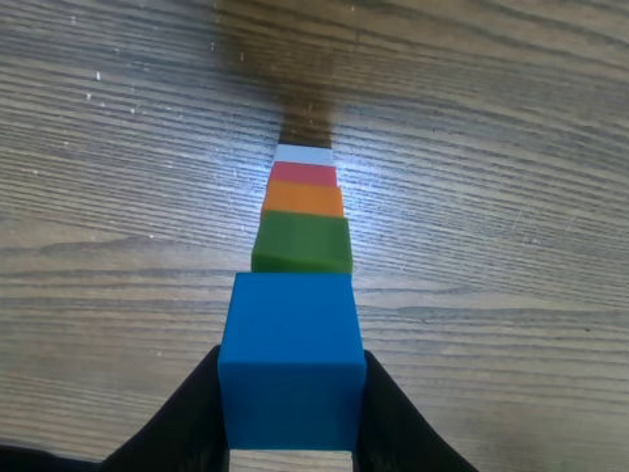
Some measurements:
Measured from the camera, is the surface at (277, 88) farther than the surface at (571, 289)? (yes/no) -> no
Can you estimate how far the surface at (277, 88) is from the surface at (503, 382)? -> I get 219 millimetres.
How far does the surface at (108, 155) sit from the surface at (586, 414)? -> Straight line: 323 millimetres.
Give me the depth of the surface at (215, 342). -> Looks like 256 millimetres.
Give me the difference in range between the surface at (503, 382) and the surface at (108, 155), the first being farther. -> Just about 64 millimetres.
Tell me the distance from the viewpoint to the surface at (586, 414). -> Roughly 279 millimetres.
The surface at (440, 167) is how far from the camera? -> The surface at (440, 167) sits about 205 millimetres away.
